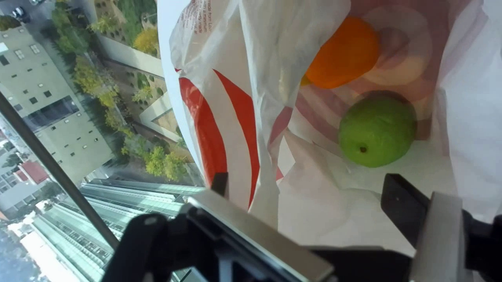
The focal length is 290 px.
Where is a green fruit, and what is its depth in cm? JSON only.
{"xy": [377, 123], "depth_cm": 28.4}
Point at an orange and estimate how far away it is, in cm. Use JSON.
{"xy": [346, 58], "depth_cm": 28.3}
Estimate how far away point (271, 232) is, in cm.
9.2
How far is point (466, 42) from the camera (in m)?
0.14
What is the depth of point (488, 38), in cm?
13.2
